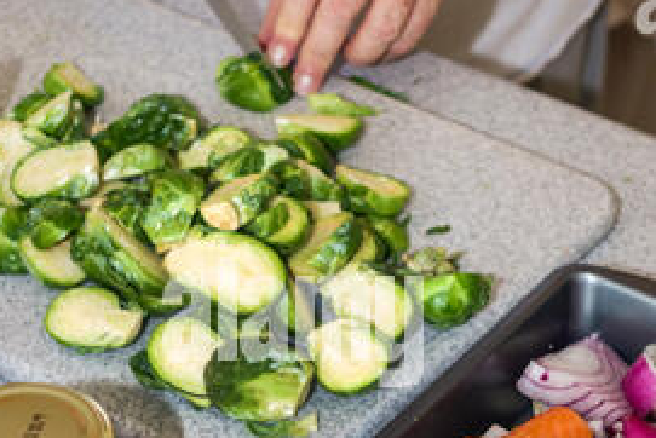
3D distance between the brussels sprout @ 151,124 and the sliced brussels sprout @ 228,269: 135 mm.
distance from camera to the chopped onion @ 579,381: 870 mm.
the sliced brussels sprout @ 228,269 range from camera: 877 mm.
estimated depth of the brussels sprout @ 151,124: 984 mm.
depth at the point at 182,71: 1090 mm.
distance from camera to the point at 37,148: 965 mm.
